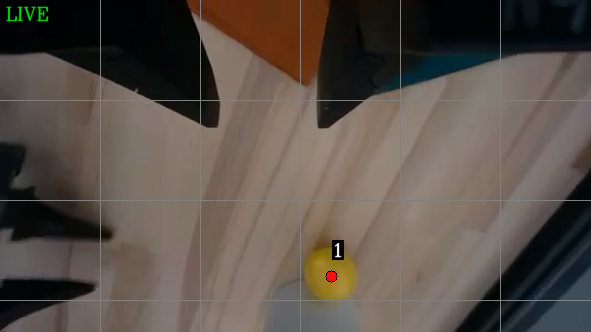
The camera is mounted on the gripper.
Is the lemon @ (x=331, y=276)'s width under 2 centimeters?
No
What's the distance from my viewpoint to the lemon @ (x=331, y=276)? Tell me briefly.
Looks like 24.8 centimeters.
